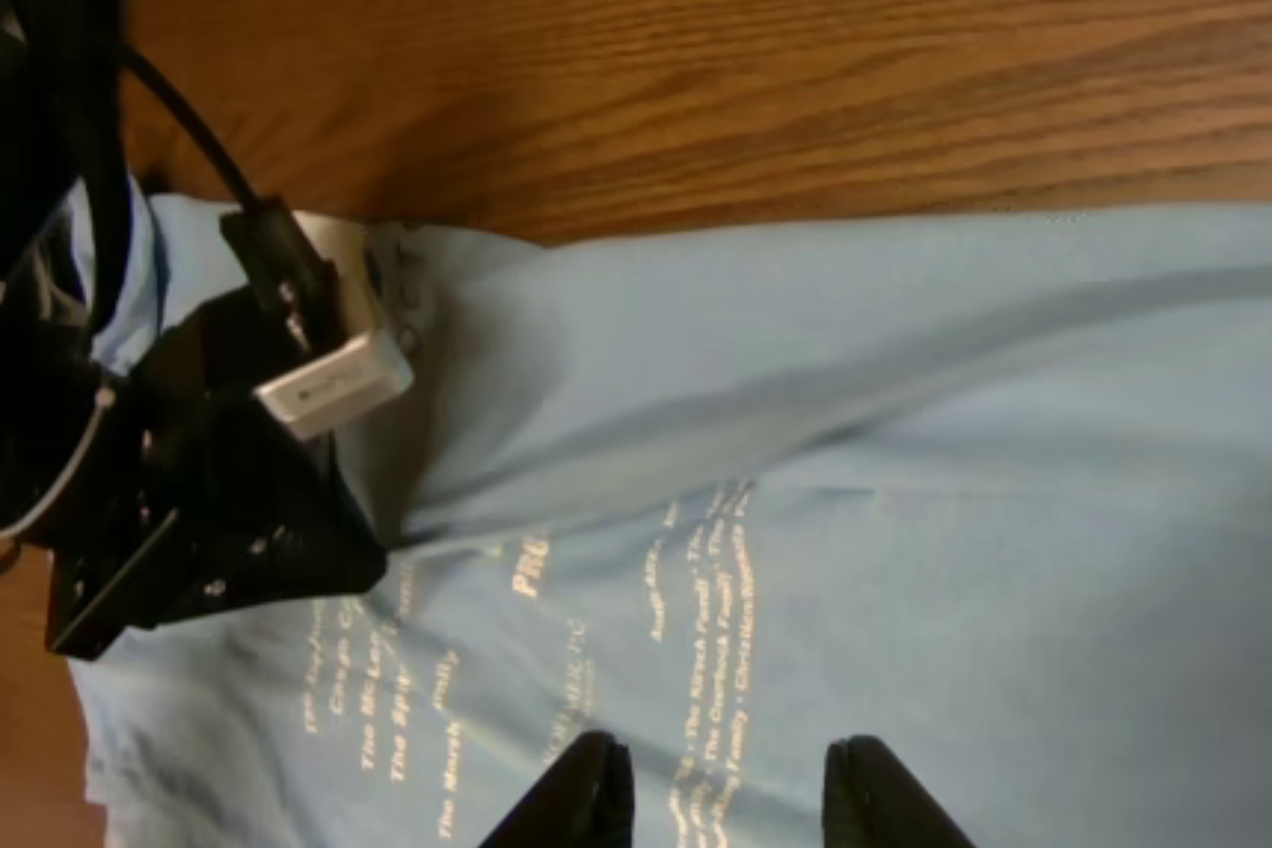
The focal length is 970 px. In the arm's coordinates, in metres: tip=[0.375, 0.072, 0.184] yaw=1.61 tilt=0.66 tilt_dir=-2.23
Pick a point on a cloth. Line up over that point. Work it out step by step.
Cloth: at (1151, 505)
Spot straight below the gripper: (1087, 548)
Offset right in the picture ≈ 0.016 m
Offset up in the picture ≈ 0.012 m
Picture right, in the arm's axes = (cos(yaw), sin(yaw)) = (cos(1.61), sin(1.61)) = (-0.039, 0.999)
Picture up, in the arm's axes = (-sin(yaw), cos(yaw)) = (-0.999, -0.039)
Move = offset right · picture right + offset up · picture up = 0.016 · (-0.039, 0.999) + 0.012 · (-0.999, -0.039) = (-0.013, 0.016) m
Target = tip + move = (0.375, 0.072) + (-0.013, 0.016) = (0.362, 0.088) m
Length of the move = √((-0.013)² + 0.016²) = 0.021 m
Lined up before the move (within 0.02 m)? 0.021 ≥ 0.02, so no
